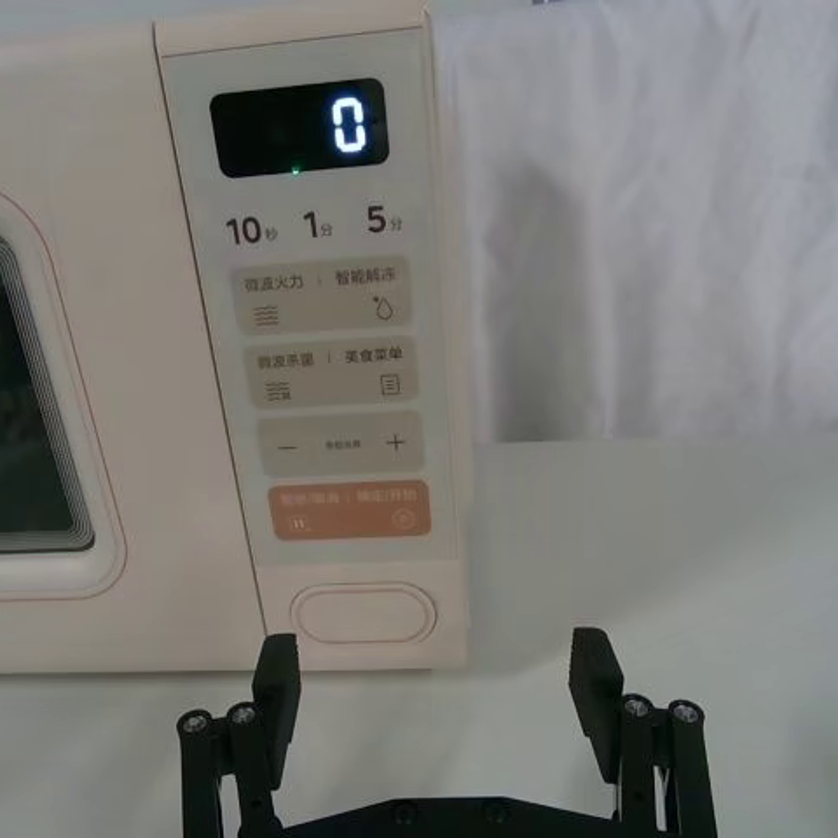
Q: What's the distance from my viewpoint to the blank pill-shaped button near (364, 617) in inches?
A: 10.7
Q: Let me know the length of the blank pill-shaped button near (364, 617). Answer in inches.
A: 2.2
